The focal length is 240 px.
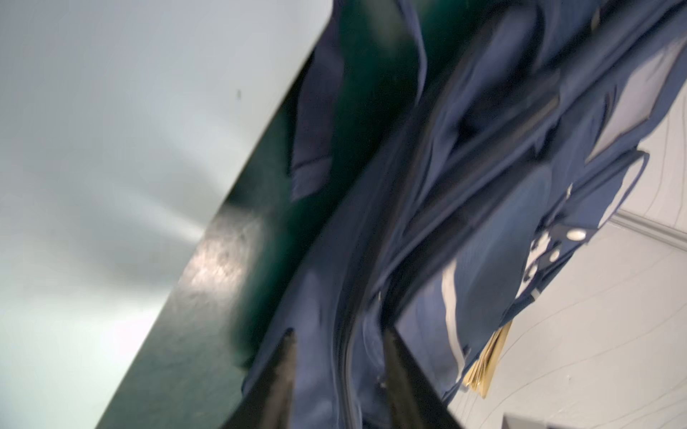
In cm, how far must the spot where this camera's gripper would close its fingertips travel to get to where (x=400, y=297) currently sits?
3.8

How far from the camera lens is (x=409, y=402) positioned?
62 mm

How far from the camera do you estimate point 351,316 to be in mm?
108

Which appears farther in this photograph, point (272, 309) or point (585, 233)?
point (585, 233)

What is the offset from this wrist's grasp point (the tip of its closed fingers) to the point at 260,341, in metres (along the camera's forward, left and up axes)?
(0.055, 0.049, -0.026)

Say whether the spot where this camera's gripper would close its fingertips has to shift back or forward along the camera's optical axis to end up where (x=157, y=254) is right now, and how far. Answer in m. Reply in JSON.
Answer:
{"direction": "back", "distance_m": 0.024}

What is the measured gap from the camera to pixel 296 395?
0.129 m

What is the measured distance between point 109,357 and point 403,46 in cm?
15.6

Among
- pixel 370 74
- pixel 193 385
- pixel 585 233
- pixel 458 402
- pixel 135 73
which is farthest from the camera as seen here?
pixel 458 402

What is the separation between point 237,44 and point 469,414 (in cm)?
87.5

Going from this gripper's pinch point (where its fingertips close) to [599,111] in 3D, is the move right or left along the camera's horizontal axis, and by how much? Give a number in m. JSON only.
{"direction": "right", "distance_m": 0.139}

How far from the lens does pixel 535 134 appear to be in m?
0.102

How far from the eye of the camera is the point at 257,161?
99 millimetres

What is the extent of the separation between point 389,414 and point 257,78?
0.108 meters

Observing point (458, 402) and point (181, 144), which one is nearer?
point (181, 144)

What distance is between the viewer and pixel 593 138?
14.5 centimetres

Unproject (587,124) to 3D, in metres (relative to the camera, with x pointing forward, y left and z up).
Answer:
(0.126, -0.130, 0.042)

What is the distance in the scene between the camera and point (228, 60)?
5.9cm

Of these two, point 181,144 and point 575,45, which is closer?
point 181,144

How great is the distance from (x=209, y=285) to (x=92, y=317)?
0.152ft

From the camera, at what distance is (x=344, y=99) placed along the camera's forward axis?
0.350 ft

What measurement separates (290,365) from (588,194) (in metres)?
0.299

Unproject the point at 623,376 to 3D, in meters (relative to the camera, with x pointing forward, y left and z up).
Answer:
(0.517, -0.610, -0.338)

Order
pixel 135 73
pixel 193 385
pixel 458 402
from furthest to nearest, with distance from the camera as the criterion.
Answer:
pixel 458 402 → pixel 193 385 → pixel 135 73

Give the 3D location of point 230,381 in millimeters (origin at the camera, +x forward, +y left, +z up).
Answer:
(152, 70, -102)

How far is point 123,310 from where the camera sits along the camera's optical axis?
72 mm

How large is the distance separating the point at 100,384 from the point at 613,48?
0.792 feet
